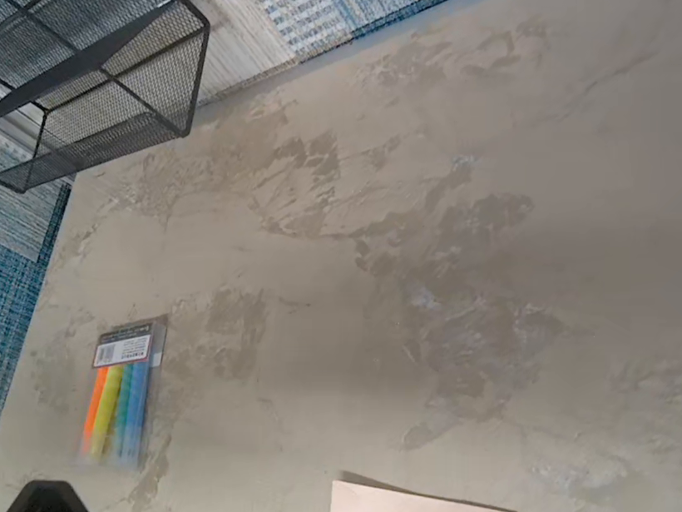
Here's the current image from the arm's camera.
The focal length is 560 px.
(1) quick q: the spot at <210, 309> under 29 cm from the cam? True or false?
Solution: False
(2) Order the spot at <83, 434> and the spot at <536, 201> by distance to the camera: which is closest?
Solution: Pretty sure it's the spot at <536, 201>.
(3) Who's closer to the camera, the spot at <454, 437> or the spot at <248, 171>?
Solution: The spot at <454, 437> is closest.
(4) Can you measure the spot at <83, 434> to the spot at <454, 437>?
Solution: Estimated: 39.4 cm.
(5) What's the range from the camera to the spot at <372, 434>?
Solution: I'd estimate 38.7 cm.
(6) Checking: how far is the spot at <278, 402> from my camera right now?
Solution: Approximately 43.8 cm.
